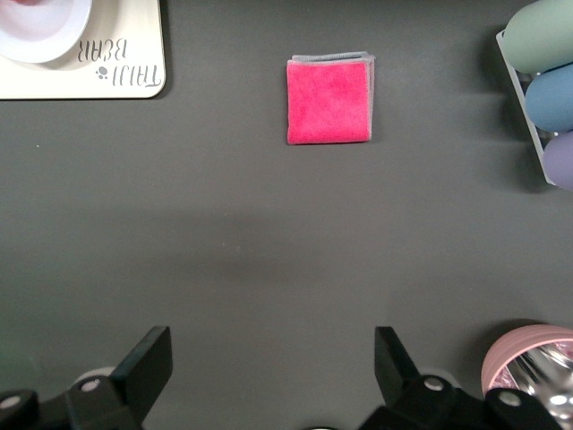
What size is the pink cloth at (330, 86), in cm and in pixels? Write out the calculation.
Physical size ≈ 12.2 cm
Endpoints: (330, 55), (331, 143)
Size in pixels = √((331 - 330)² + (143 - 55)²) = 88 px
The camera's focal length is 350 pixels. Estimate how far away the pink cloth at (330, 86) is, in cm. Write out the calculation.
Distance = focal length · physical size / size in pixels = 350 · 12.2 / 88 = 48.5 cm
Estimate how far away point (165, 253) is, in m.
0.60
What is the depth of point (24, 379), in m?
0.71
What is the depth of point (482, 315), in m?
0.55
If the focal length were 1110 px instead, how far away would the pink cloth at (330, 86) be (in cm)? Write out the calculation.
Distance = focal length · physical size / size in pixels = 1110 · 12.2 / 88 = 153.9 cm
